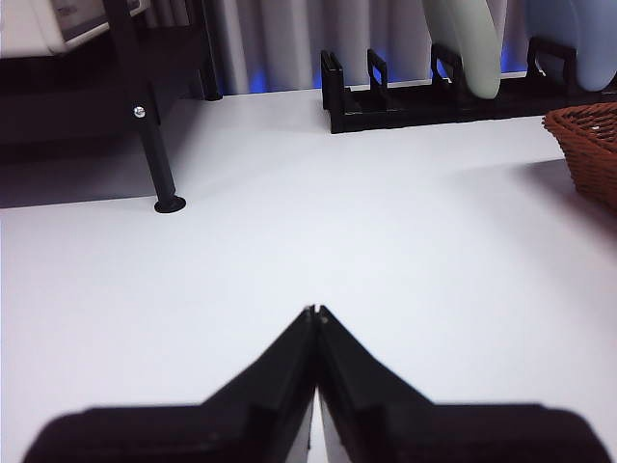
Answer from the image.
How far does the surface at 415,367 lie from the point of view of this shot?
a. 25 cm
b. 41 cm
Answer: a. 25 cm
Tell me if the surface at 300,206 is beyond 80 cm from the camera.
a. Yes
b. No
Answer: b. No
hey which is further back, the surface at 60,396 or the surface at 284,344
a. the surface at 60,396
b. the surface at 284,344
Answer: a. the surface at 60,396
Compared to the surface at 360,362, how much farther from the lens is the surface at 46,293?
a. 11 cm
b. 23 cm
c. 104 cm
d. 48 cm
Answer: b. 23 cm
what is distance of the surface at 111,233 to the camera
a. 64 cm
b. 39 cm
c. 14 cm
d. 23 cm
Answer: b. 39 cm
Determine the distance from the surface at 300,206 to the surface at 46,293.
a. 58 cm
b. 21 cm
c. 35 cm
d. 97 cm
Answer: b. 21 cm
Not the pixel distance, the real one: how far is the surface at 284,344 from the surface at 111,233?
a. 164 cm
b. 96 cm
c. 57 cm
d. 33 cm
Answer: d. 33 cm
